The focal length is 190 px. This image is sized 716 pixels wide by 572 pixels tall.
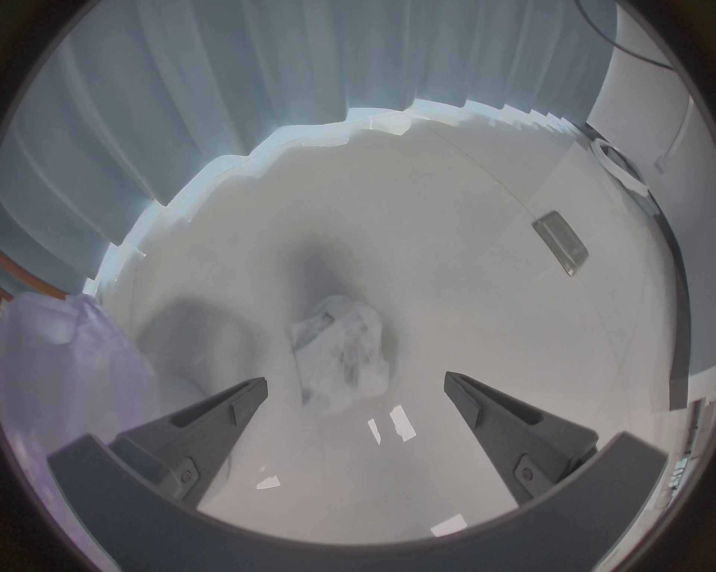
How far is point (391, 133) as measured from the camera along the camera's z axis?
38.7 centimetres

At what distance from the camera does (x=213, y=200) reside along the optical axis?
1.118 ft

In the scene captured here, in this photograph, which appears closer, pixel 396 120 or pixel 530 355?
pixel 530 355

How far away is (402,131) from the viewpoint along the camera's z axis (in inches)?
15.33

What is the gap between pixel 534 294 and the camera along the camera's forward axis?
0.220m

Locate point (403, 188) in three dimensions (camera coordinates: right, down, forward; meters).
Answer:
(0.079, -0.169, 0.307)

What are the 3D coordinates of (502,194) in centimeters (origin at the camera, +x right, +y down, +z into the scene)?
(27.8, -17.6, 29.6)

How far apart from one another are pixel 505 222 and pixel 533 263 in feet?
0.276

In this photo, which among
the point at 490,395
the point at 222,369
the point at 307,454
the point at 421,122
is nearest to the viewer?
the point at 490,395

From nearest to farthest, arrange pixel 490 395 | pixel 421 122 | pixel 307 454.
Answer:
1. pixel 490 395
2. pixel 307 454
3. pixel 421 122

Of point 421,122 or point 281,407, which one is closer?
point 281,407

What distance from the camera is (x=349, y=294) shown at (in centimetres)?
24.0

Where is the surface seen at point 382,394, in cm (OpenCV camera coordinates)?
(2.7, 11.7, 19.1)

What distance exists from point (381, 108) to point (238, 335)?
601 millimetres

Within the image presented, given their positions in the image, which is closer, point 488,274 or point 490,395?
point 490,395

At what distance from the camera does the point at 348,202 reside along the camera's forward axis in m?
0.301

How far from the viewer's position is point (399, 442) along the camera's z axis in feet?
0.552

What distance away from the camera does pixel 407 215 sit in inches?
11.13

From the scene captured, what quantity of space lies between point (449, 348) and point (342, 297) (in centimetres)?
14.1

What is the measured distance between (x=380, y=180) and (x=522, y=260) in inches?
10.69

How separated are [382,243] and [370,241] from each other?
0.058 ft

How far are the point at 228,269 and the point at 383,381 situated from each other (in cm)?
27.2

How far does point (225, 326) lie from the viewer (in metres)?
0.232
